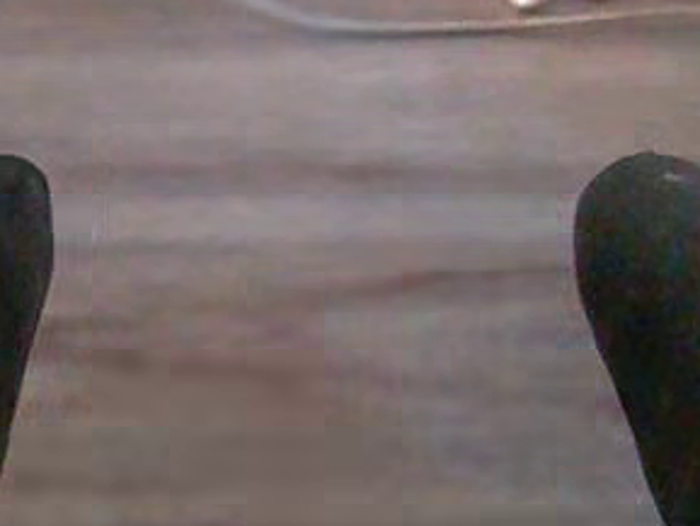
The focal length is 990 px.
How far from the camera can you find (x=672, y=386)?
81 mm

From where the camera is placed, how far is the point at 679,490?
0.08m

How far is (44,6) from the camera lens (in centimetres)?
31.7

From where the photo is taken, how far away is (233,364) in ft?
0.65

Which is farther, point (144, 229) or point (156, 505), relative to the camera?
point (144, 229)

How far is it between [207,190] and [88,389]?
0.233ft

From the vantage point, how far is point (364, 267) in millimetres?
226

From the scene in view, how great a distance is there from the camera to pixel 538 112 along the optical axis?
292 millimetres

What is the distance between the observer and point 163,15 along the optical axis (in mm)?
320

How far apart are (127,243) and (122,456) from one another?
0.06m

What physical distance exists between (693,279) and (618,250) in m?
0.01

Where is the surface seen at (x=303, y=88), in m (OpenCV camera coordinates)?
(-0.014, -0.052, 0.290)

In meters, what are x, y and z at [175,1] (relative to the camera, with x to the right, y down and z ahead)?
(-0.060, -0.090, 0.331)

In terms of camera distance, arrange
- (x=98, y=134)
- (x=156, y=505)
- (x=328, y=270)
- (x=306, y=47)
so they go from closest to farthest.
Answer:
(x=156, y=505), (x=328, y=270), (x=98, y=134), (x=306, y=47)

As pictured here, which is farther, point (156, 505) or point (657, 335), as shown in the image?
point (156, 505)

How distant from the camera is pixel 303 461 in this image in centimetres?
18.1

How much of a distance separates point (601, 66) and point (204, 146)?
13.9cm

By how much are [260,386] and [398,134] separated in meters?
0.10

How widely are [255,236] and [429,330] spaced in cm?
4.7

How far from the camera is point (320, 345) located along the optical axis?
8.08 inches

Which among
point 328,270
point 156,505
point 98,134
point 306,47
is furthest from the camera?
point 306,47

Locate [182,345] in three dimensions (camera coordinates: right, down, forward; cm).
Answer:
(-3.4, 1.7, 20.0)
